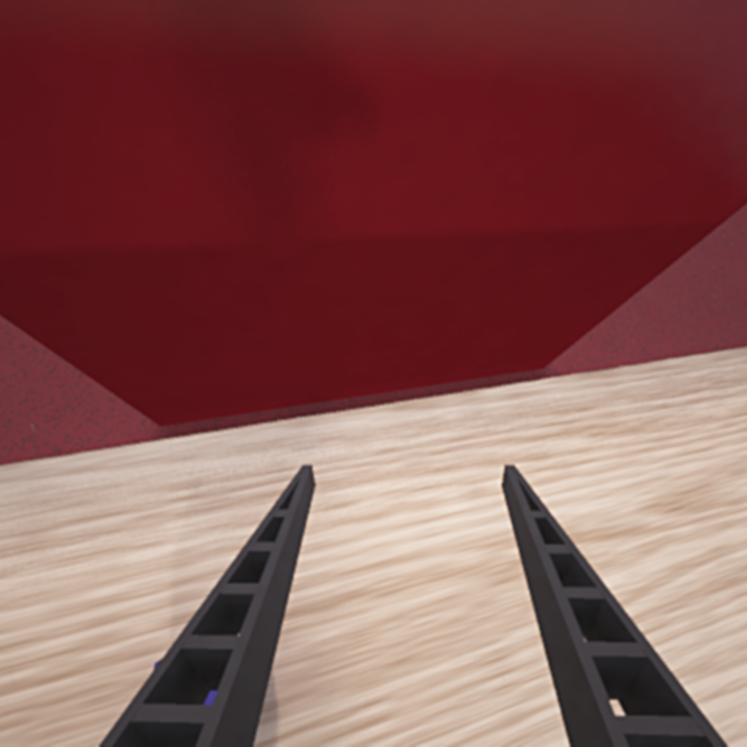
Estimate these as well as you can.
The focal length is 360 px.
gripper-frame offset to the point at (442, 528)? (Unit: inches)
1.2 in right, 5.8 in down and 3.6 in forward

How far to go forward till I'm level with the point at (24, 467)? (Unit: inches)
3.4 in

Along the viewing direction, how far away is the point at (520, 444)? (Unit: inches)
12.1 in

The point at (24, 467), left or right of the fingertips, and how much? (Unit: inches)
10.1 in left

